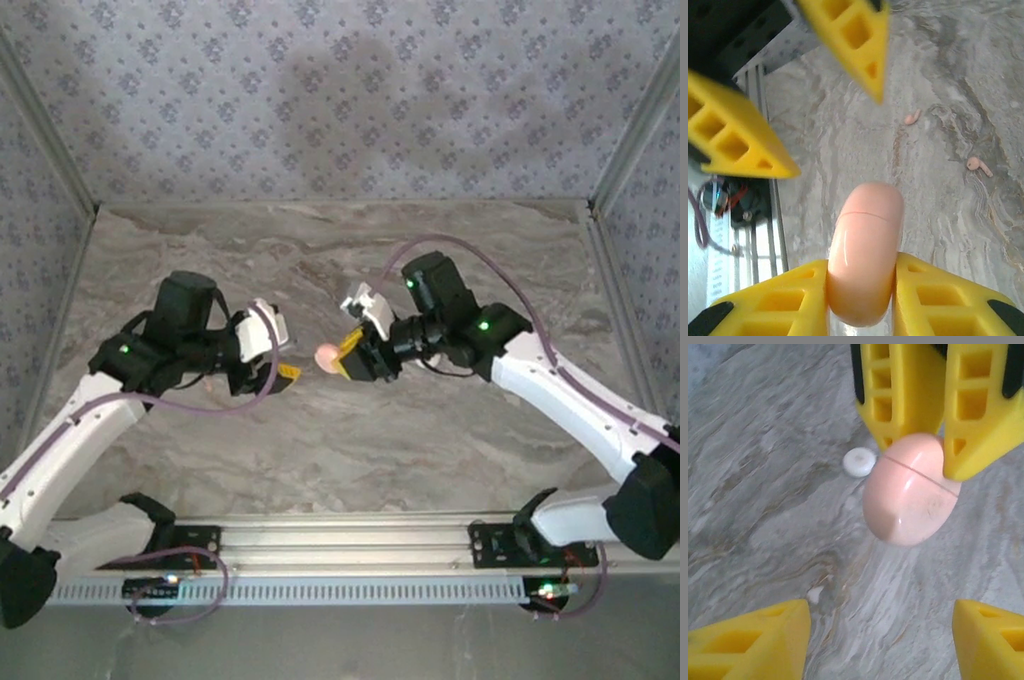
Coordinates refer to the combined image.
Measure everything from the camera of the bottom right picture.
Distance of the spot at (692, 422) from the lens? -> 0.558 metres
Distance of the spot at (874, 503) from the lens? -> 0.102 metres
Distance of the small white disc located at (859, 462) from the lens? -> 0.404 metres
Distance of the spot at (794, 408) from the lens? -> 0.523 metres
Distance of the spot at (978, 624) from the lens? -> 0.067 metres
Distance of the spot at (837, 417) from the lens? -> 0.490 metres
